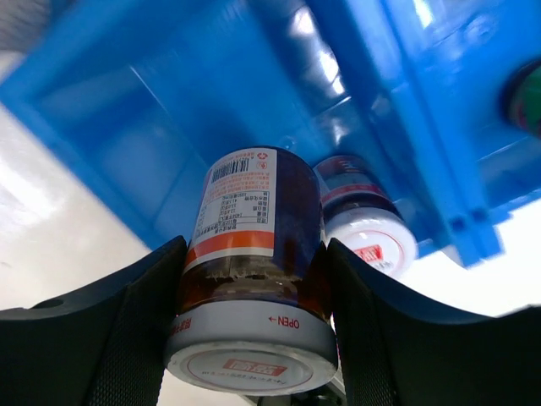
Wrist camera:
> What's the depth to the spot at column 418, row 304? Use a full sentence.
The spot at column 418, row 304 is at a depth of 76 millimeters.
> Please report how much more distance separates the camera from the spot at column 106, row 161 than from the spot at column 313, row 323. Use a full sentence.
Relative to the spot at column 313, row 323, the spot at column 106, row 161 is further back by 61 millimeters.
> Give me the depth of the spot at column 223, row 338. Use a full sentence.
The z-distance from the camera to the spot at column 223, row 338 is 92 millimeters.
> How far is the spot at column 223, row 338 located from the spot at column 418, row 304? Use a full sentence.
The 3D distance between the spot at column 223, row 338 and the spot at column 418, row 304 comes to 52 millimeters.
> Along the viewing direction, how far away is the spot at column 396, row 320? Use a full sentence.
Relative to the camera, the spot at column 396, row 320 sits at a depth of 67 millimeters.
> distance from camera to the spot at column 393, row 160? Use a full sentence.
Along the camera's viewing axis, the spot at column 393, row 160 is 234 millimeters out.
